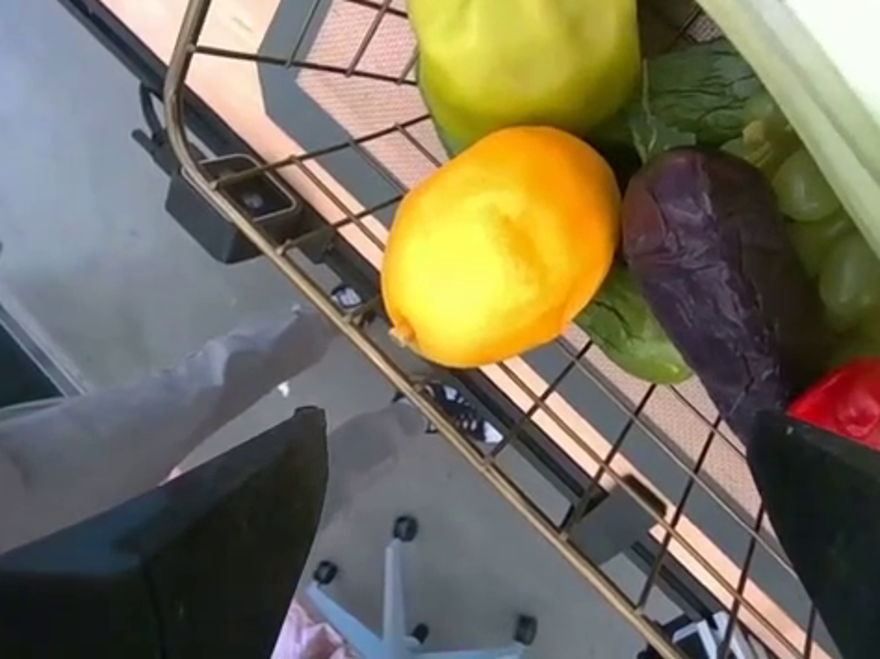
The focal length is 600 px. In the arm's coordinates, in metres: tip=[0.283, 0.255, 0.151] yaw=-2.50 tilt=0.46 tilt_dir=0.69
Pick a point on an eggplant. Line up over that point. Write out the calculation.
Eggplant: at (728, 290)
Where the gripper would land: (653, 299)
Offset right in the image ≈ 0.023 m
Offset up in the image ≈ 0.014 m
Image right, in the arm's axes = (cos(yaw), sin(yaw)) = (cos(-2.50), sin(-2.50)) = (-0.801, -0.598)
Image up, in the arm's axes = (-sin(yaw), cos(yaw)) = (0.598, -0.801)
Move = offset right × image right + offset up × image up = 0.023 × (-0.801, -0.598) + 0.014 × (0.598, -0.801) = (-0.010, -0.025) m
New position = tip + move = (0.283, 0.255) + (-0.010, -0.025) = (0.273, 0.230) m
Length of the move = √((-0.010)² + (-0.025)²) = 0.027 m
Lined up before the move (within 0.02 m)? 0.027 ≥ 0.02, so no
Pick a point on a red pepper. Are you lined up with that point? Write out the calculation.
Red pepper: at (877, 401)
Where the gripper would land: (653, 299)
Offset right in the image ≈ 0.056 m
Offset up in the image ≈ -0.003 m
Image right, in the arm's axes = (cos(yaw), sin(yaw)) = (cos(-2.50), sin(-2.50)) = (-0.801, -0.598)
Image up, in the arm's axes = (-sin(yaw), cos(yaw)) = (0.598, -0.801)
Move = offset right × image right + offset up × image up = 0.056 × (-0.801, -0.598) + (-0.003) × (0.598, -0.801) = (-0.047, -0.031) m
New position = tip + move = (0.283, 0.255) + (-0.047, -0.031) = (0.236, 0.224) m
Length of the move = √((-0.047)² + (-0.031)²) = 0.056 m
Lined up (within 0.02 m)? 0.056 ≥ 0.02, so no
